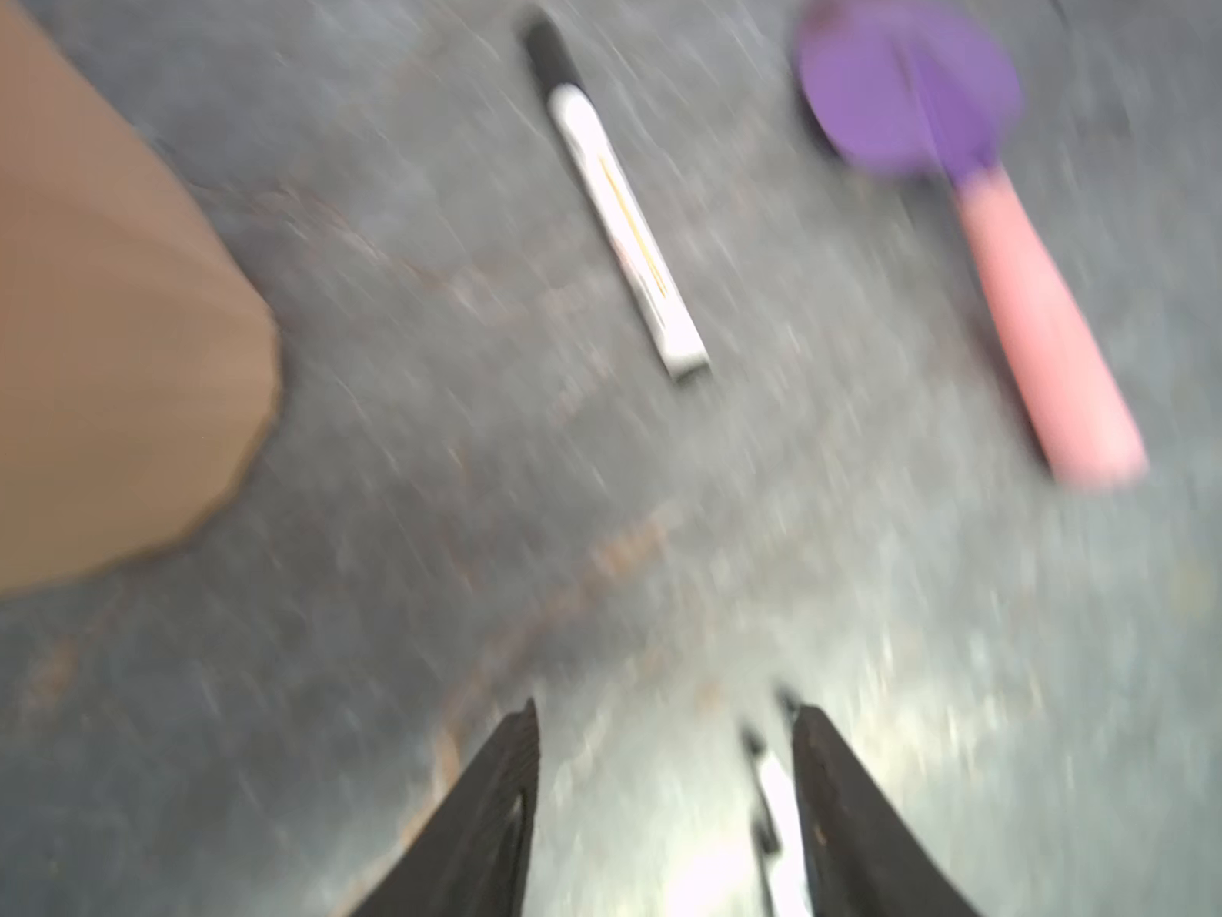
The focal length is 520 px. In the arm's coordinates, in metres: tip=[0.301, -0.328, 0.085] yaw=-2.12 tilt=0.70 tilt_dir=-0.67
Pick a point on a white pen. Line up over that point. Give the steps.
White pen: pixel (678, 341)
Going straight down, the gripper lands at: (626, 676)
Offset right in the picture ≈ 0.014 m
Offset up in the picture ≈ 0.099 m
Picture right, in the arm's axes = (cos(yaw), sin(yaw)) = (cos(-2.12), sin(-2.12)) = (-0.522, -0.853)
Picture up, in the arm's axes = (-sin(yaw), cos(yaw)) = (0.853, -0.522)
Move = offset right · picture right + offset up · picture up = 0.014 · (-0.522, -0.853) + 0.099 · (0.853, -0.522) = (0.077, -0.064) m
New position = tip + move = (0.301, -0.328) + (0.077, -0.064) = (0.378, -0.392) m
Distance to move = √(0.077² + (-0.064)²) = 0.100 m
Lined up already (within 0.02 m)? 0.100 ≥ 0.02, so no
